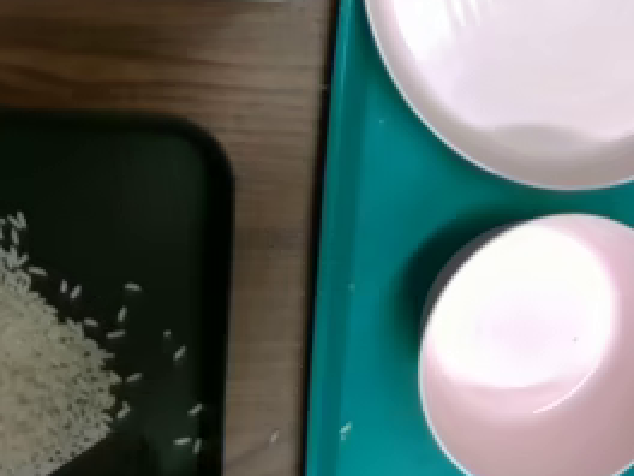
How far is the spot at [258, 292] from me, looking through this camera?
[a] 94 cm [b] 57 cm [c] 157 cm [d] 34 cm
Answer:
d
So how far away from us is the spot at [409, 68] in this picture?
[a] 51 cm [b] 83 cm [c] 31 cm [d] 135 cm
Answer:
c
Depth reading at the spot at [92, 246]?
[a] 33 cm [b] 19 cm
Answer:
a
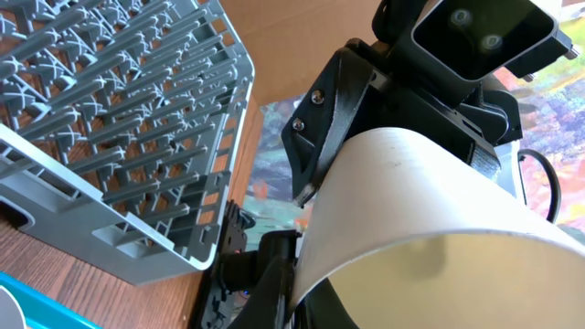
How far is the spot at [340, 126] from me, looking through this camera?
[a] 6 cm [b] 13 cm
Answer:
b
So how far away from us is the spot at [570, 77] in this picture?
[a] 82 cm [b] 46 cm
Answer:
a
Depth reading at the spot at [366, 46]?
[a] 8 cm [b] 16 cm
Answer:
b
